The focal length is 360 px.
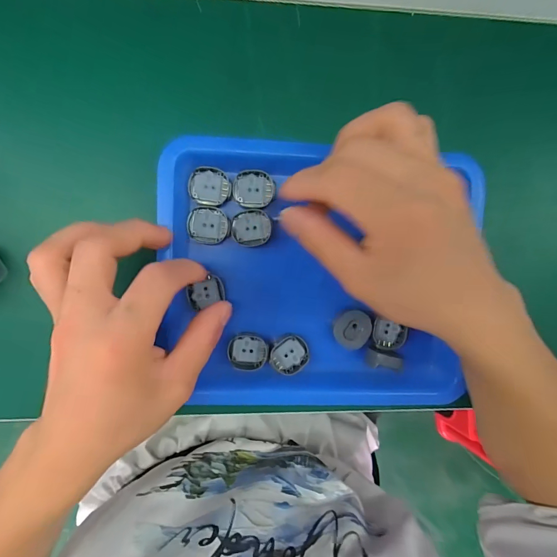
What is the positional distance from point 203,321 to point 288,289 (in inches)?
3.18

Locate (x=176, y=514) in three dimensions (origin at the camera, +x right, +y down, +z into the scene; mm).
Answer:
(-72, 168, 254)

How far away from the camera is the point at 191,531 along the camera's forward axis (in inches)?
9.44

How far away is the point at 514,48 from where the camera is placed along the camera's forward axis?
439 millimetres

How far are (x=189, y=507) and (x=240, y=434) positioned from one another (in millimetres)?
107

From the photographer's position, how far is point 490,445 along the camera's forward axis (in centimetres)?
27.4

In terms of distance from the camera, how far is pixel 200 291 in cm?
25.2

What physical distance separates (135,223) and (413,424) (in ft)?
3.424

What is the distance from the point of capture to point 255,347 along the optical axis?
260 mm

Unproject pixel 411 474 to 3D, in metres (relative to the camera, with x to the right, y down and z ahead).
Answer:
(0.375, 0.550, 1.006)

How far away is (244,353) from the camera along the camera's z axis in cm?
25.9

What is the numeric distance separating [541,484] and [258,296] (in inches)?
9.85

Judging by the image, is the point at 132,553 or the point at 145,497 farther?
the point at 145,497

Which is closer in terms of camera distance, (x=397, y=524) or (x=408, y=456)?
(x=397, y=524)

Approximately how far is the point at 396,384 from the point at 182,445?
217 millimetres

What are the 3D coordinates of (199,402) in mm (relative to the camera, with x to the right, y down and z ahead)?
(-59, 92, 265)

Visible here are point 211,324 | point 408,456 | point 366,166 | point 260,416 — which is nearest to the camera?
point 366,166

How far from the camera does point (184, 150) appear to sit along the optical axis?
227mm

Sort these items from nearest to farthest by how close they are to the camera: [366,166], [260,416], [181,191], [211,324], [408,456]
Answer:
[366,166]
[211,324]
[181,191]
[260,416]
[408,456]

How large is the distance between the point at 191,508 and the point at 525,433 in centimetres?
24.9

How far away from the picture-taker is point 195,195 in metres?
0.246

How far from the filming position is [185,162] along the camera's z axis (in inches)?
9.09

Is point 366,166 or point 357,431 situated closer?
point 366,166
